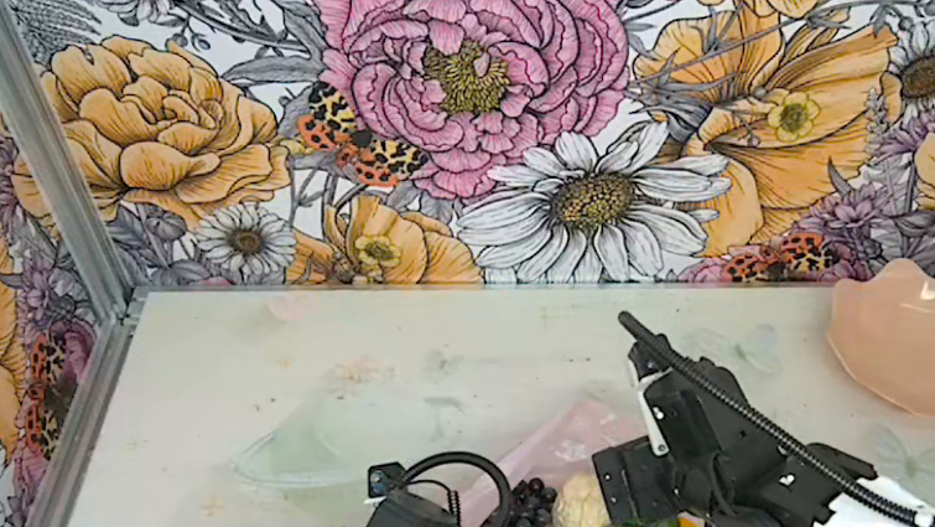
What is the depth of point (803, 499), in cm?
60.2
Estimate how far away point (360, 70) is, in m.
1.036
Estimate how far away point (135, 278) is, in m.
1.267
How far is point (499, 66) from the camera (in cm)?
103.7
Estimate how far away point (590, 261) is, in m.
1.254
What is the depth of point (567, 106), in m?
1.072
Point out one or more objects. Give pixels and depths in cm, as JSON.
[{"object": "pink scalloped bowl", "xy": [933, 346], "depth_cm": 113.8}]
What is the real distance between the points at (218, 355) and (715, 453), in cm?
74.0
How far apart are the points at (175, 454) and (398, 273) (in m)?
0.375
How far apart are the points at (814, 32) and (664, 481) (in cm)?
54.9
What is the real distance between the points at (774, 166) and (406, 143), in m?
0.441
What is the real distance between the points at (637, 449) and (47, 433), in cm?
74.7
